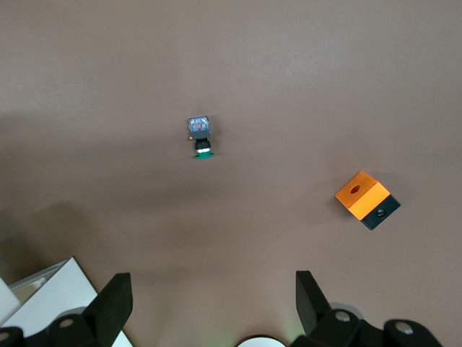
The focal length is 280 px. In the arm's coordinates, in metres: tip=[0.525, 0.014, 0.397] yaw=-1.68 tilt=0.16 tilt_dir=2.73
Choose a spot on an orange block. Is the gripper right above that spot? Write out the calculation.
Orange block: pixel (363, 193)
Going straight down, the gripper lands at: (234, 151)
Error right in the picture ≈ 0.233 m
Error up in the picture ≈ -0.066 m
Picture right, in the arm's axes = (cos(yaw), sin(yaw)) = (cos(-1.68), sin(-1.68)) = (-0.109, -0.994)
Picture up, in the arm's axes = (-sin(yaw), cos(yaw)) = (0.994, -0.109)
Move = error right × picture right + error up × picture up = 0.233 × (-0.109, -0.994) + (-0.066) × (0.994, -0.109) = (-0.091, -0.224) m
Goal = tip + move = (0.525, 0.014) + (-0.091, -0.224) = (0.434, -0.210) m
Distance to move = √((-0.091)² + (-0.224)²) = 0.242 m
Lined up (within 0.02 m)? 0.242 ≥ 0.02, so no
